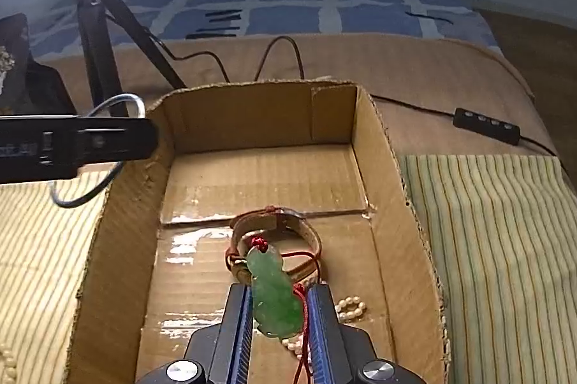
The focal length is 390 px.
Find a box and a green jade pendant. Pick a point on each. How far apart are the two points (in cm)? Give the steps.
Box: at (303, 146), depth ≈ 32.8 cm
Green jade pendant: at (275, 304), depth ≈ 12.3 cm
Gap across the image ≈ 7.9 cm
Depth gap = 32.8 - 12.3 = 20.5 cm
Distance = √(gap across the image² + depth gap²) = √(7.9² + 20.5²) = 22.0 cm
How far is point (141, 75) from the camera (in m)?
0.459
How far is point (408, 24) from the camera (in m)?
0.531
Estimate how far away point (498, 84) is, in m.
0.403
